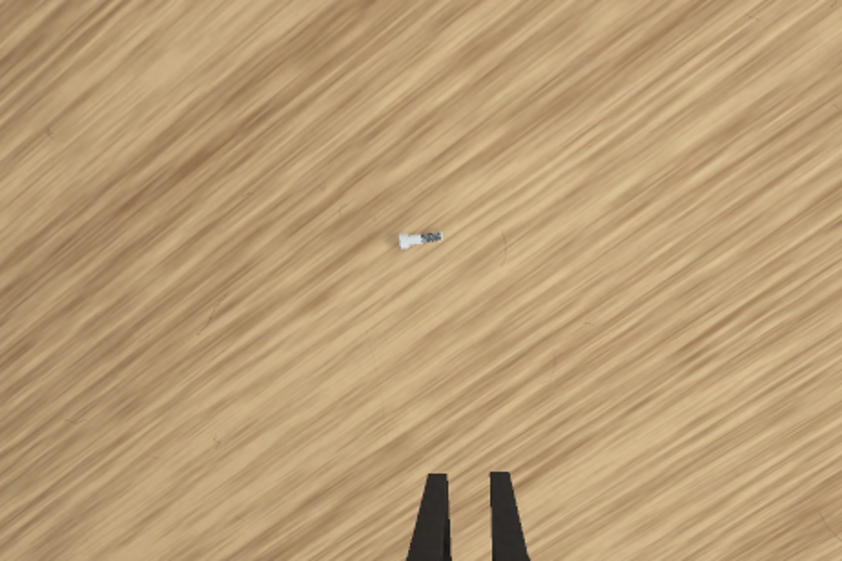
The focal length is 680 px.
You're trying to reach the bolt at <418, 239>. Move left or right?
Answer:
Going by the photo, left.
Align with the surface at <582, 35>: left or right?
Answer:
Right!
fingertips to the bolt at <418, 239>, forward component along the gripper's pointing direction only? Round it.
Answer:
Approx. 21 centimetres.
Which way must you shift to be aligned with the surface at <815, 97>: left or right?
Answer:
For the surface at <815, 97>, it's right.
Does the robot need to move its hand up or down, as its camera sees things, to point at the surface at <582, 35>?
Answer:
In the picture, up.
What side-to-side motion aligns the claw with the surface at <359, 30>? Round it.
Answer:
5 centimetres left, roughly.
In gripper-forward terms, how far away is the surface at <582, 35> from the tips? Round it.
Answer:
I'd say 22 centimetres.
